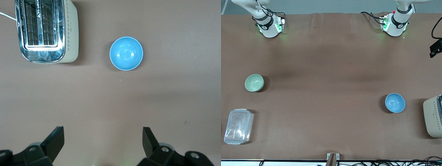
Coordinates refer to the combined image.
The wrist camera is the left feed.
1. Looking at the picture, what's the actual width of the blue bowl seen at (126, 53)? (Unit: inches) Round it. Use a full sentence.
The blue bowl seen at (126, 53) is roughly 5 inches across.
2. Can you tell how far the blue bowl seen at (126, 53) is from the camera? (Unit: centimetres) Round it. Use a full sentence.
In camera coordinates, the blue bowl seen at (126, 53) has a depth of 57 centimetres.
